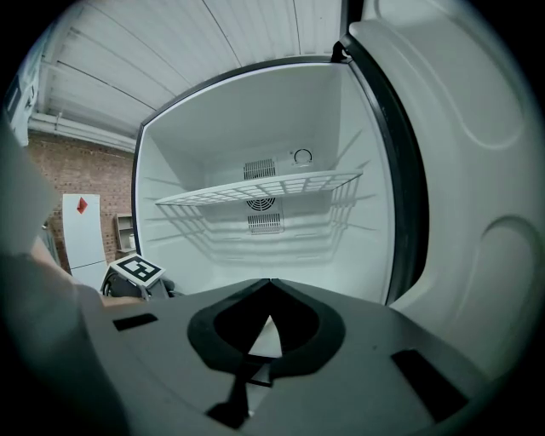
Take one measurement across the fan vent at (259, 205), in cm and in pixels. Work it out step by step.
Actual span ≈ 6.5 cm
Edges: (249, 206), (274, 204)
Apparent span = √((274 − 249)² + (206 − 204)²) = 25 px
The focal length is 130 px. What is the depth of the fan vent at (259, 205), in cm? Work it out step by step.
Distance = focal length × actual span ÷ apparent span = 130 × 6.5 ÷ 25 = 33.8 cm
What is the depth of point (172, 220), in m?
0.243
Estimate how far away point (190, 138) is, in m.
0.229
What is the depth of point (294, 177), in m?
0.155
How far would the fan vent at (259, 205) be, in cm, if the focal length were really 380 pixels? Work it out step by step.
Distance = focal length × actual span ÷ apparent span = 380 × 6.5 ÷ 25 = 98.8 cm
